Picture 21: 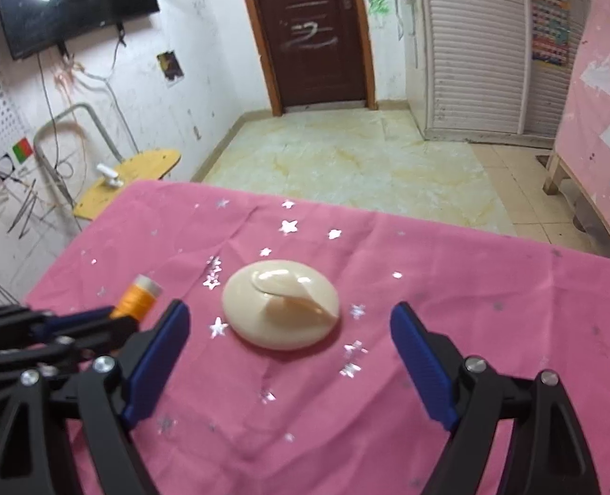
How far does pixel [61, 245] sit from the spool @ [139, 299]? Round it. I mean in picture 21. about 103 cm
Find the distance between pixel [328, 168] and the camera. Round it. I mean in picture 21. about 167 cm
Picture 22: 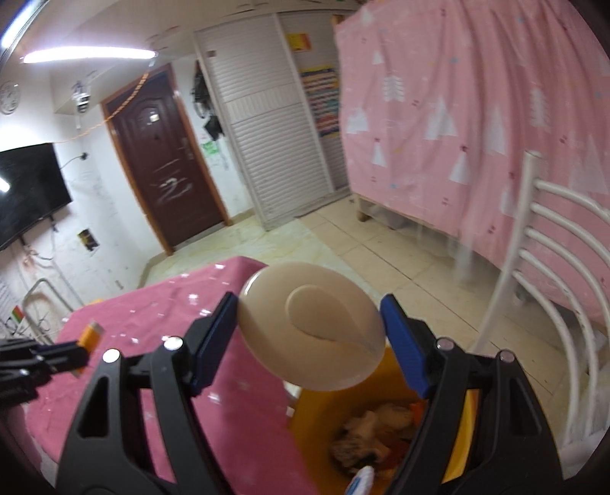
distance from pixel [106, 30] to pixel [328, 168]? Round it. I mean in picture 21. about 145 cm
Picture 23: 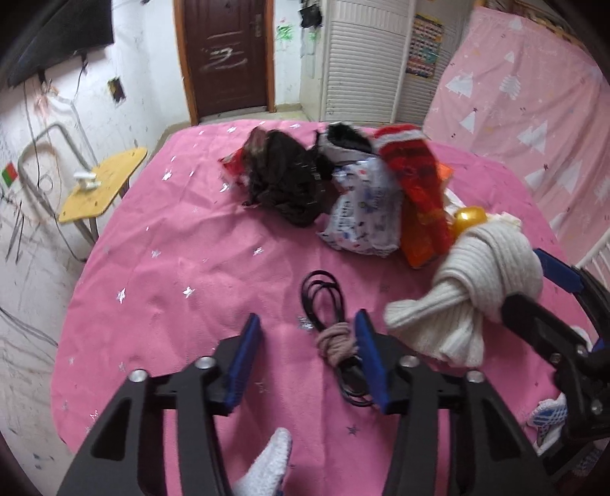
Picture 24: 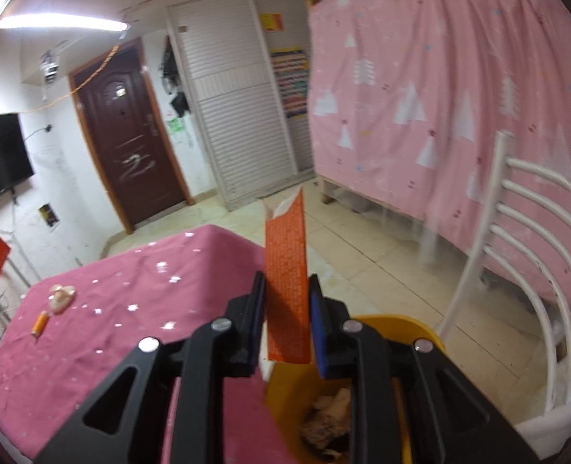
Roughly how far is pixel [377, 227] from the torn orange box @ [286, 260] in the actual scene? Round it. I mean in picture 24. about 147 cm
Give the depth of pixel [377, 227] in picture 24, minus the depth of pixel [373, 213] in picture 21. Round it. 123 cm
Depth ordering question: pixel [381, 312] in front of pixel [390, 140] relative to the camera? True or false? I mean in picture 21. true
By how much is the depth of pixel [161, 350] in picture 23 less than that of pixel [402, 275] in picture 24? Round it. 98 cm
